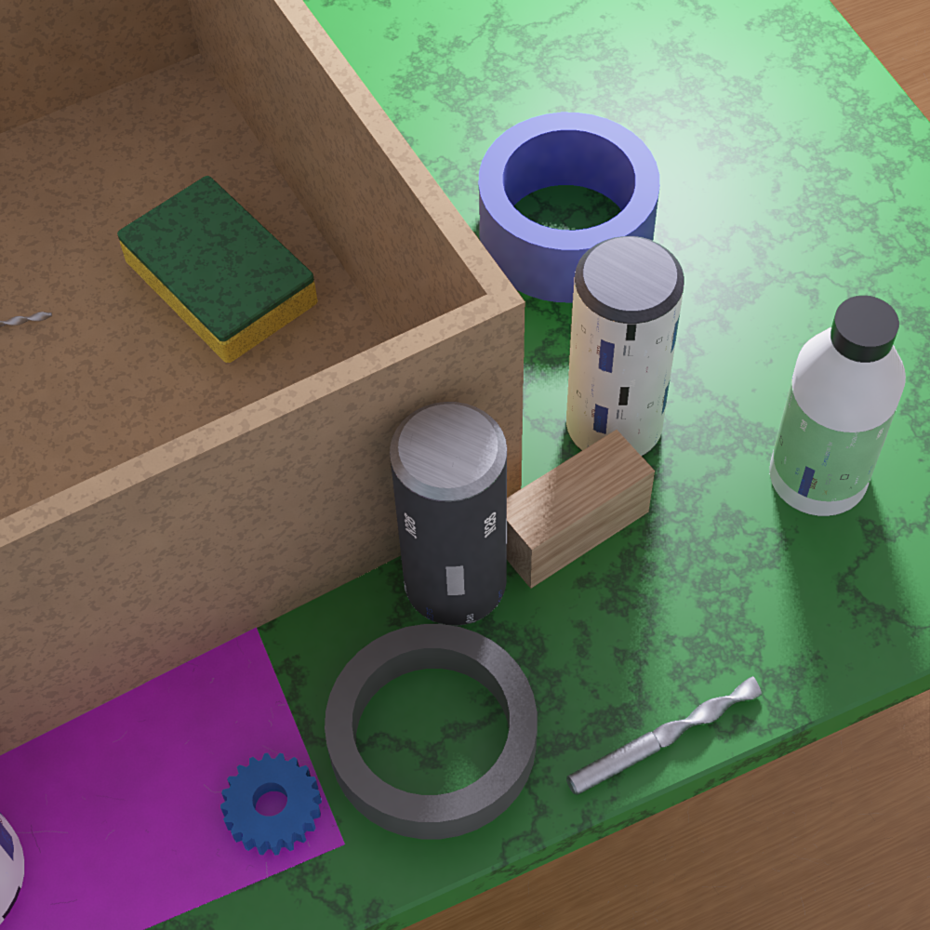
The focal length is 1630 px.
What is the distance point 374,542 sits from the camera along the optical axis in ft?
2.738

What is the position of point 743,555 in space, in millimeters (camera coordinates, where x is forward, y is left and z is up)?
(856, -146, -47)

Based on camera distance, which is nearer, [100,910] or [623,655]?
[100,910]

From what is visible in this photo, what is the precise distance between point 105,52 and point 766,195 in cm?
41.6

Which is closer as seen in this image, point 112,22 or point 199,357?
point 199,357

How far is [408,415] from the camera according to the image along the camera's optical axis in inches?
29.80

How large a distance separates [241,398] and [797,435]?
0.306 meters

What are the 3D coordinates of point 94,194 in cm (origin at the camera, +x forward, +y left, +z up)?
(99.2, 22.5, 16.4)

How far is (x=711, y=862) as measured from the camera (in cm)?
141.0

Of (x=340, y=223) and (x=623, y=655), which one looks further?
(x=340, y=223)

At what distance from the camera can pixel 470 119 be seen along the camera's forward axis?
1.022 meters

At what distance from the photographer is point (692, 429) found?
0.898 metres

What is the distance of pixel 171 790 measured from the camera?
794 mm

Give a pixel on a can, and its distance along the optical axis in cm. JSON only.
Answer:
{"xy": [451, 511], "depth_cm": 73.4}

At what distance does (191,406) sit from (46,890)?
275mm

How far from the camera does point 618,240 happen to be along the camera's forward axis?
0.797 meters

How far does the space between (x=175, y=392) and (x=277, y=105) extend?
0.174 metres

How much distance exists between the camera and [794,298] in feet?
3.097
